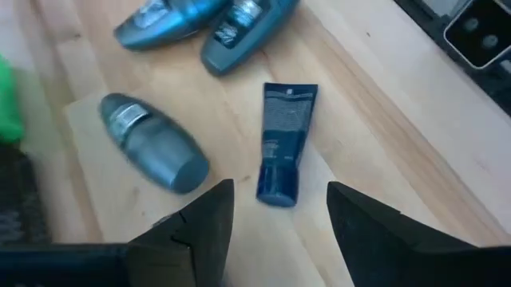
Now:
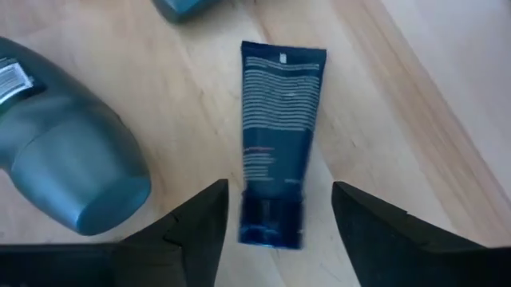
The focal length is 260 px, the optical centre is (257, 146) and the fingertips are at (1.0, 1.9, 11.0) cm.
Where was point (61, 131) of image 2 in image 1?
[160, 137]
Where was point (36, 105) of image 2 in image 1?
[146, 125]
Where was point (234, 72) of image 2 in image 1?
[256, 102]
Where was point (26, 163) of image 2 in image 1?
[145, 155]
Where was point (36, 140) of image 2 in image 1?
[147, 143]
